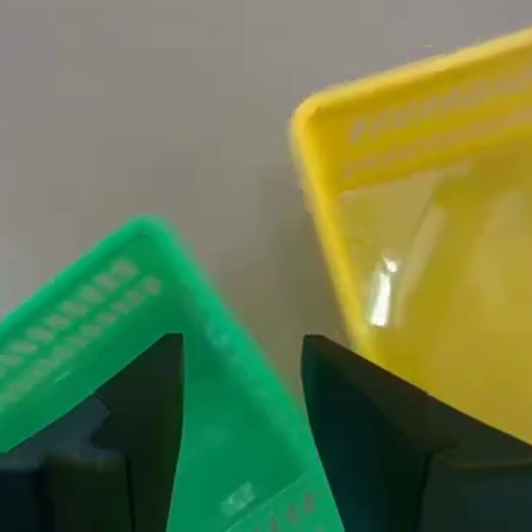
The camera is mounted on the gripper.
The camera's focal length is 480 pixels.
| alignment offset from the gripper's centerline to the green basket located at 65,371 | 6.5cm to the left, 4.9cm down |
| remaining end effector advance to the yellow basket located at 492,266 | 7.9cm |
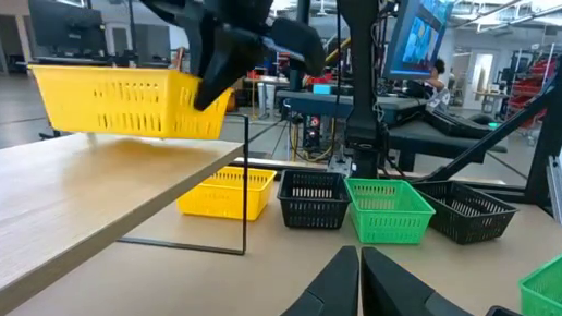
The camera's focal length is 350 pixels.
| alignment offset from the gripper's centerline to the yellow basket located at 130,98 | 19.7cm to the left, 3.3cm up |
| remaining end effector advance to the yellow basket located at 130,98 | 24.4cm |
